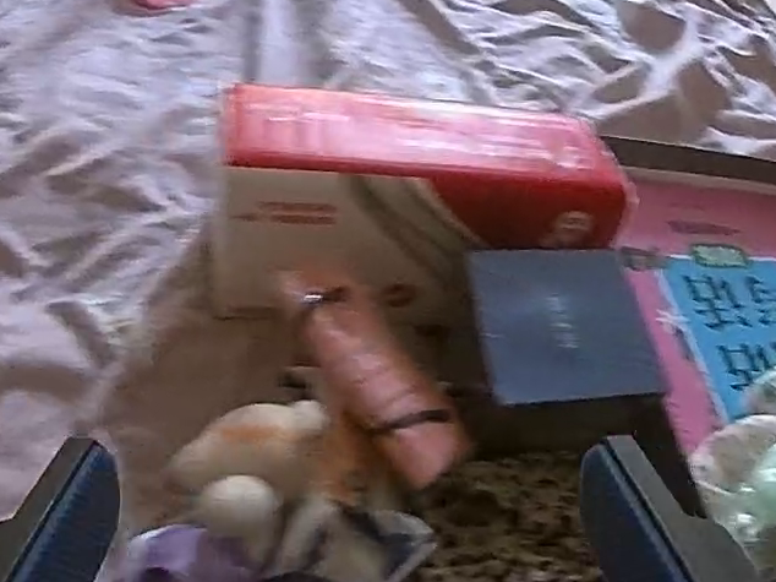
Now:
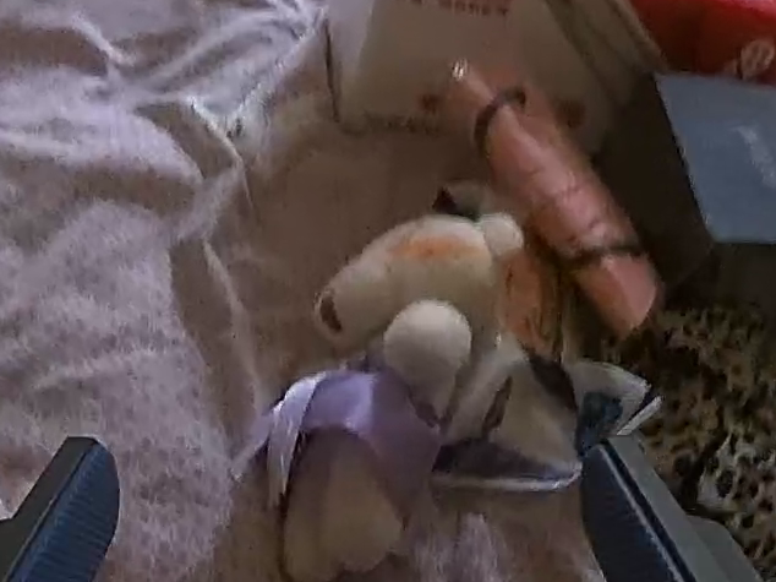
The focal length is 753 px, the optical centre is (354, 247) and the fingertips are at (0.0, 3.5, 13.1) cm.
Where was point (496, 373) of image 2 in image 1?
[310, 521]
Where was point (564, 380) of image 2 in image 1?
[373, 524]
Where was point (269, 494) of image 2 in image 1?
out of view
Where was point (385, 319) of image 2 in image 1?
[204, 489]
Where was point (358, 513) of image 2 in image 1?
out of view
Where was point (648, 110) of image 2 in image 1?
[462, 290]
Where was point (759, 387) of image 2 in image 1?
[562, 520]
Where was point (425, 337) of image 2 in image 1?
[229, 505]
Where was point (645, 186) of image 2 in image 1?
[462, 355]
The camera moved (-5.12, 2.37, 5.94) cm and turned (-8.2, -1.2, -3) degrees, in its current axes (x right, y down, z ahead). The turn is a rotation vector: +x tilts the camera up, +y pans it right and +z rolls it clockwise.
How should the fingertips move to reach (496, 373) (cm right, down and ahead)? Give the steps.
In image 1: (310, 521)
Lens distortion: small
Without the rotation = (310, 521) rotated by (8.2, 1.2, 3) degrees = (316, 402)
Disparity in x = 316 − 496 = -180 px
Pixels from centre = 316 − 354 = -38 px
Depth = (focal length × move right − pixels from centre × move ahead) ÷ disparity = (753 × (-5.12) − (-38) × 5.94) ÷ (-180) = (-3855.36 − (-225.72)) ÷ (-180) = -3629.64 ÷ (-180) = 20.2 cm
Right of the camera ≈ 3.9 cm
Down from the camera ≈ 3.5 cm
From the fingertips = (right, down, depth) − fingertips = (3.9, 3.5, 20.2) − (0.0, 3.5, 13.1) = (3.9, 0.0, 7.1) cm
Between the fingers? no
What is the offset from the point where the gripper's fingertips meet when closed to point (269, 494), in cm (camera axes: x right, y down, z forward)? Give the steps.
In image 1: out of view, so can't triangulate
Estimated depth ≈ 17.2 cm
Right of the camera ≈ -2.0 cm
Down from the camera ≈ 5.9 cm
From the fingertips = (right, down, depth) − fingertips = (-2.0, 5.9, 17.2) − (0.0, 3.5, 13.1) = (-2.0, 2.4, 4.1) cm
Between the fingers? no
